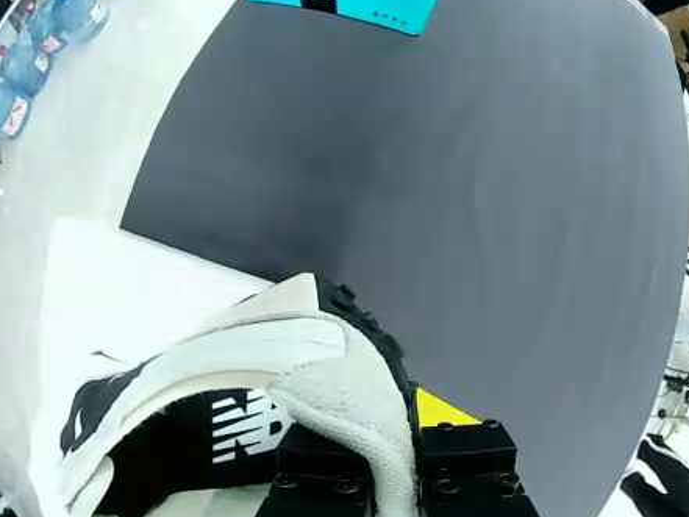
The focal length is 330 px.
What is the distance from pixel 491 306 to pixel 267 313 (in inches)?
13.65

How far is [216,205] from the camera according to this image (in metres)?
0.387

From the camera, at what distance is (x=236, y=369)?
90 mm

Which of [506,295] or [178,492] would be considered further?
[506,295]

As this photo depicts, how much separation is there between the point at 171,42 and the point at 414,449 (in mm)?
593

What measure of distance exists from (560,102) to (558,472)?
0.633 meters

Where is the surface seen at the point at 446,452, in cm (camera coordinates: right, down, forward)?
(2.4, 4.9, 7.0)

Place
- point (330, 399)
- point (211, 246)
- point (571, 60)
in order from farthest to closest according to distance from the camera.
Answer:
point (571, 60) → point (211, 246) → point (330, 399)

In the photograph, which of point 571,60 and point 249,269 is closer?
point 249,269

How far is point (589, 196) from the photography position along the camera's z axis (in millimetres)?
403

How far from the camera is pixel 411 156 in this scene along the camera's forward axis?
0.396 m

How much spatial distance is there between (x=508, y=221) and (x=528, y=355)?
19.0cm

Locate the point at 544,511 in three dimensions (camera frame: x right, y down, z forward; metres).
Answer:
(0.340, 0.467, 0.383)

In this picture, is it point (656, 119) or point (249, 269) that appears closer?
point (249, 269)

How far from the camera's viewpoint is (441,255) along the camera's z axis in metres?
0.392

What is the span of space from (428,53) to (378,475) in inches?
19.58

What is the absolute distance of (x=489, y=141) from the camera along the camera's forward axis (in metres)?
0.400

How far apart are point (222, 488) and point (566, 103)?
2.022 ft

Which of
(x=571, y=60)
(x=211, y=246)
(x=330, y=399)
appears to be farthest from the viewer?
(x=571, y=60)

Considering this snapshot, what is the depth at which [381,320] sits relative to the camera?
387 millimetres

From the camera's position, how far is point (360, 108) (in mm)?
397

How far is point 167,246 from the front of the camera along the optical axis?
382 millimetres

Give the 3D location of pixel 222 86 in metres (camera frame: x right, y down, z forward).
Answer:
(-0.177, -0.235, 0.393)
